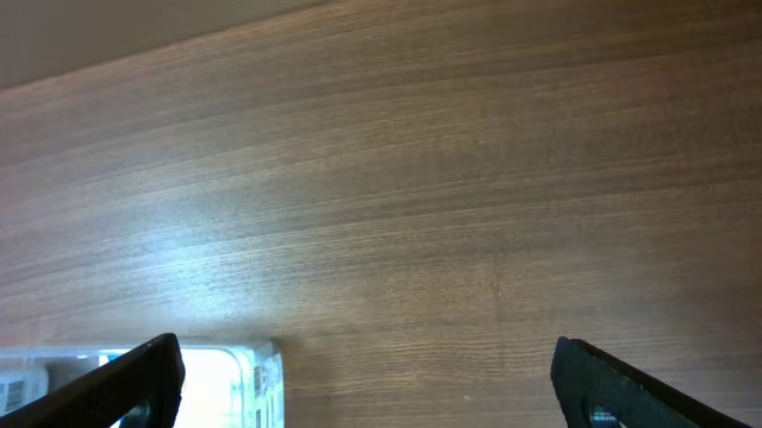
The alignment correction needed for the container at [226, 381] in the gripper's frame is 12.5 centimeters left and 18.6 centimeters down.
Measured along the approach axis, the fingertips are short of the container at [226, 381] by 15.7 centimeters.
